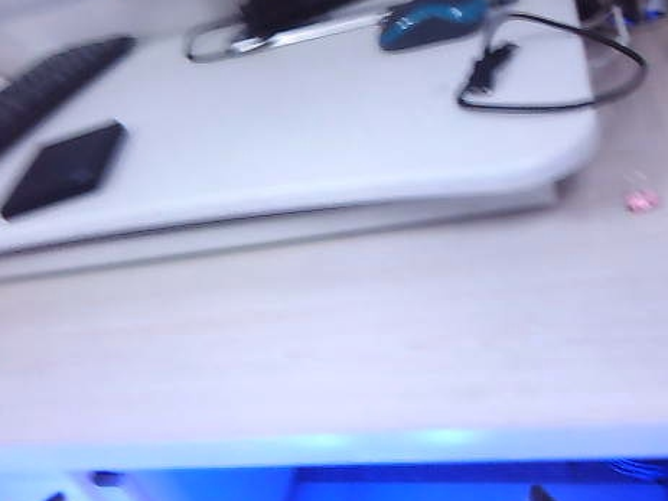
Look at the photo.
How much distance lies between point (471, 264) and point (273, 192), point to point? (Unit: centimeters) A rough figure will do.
That's roughly 14 centimeters.
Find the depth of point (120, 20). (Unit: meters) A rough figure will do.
About 0.89 meters from the camera.
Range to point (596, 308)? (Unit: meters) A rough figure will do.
Its depth is about 0.34 meters.
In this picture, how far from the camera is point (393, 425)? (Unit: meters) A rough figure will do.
It's 0.32 meters away.
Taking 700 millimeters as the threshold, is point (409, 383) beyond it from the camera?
nope
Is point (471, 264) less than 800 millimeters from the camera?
yep
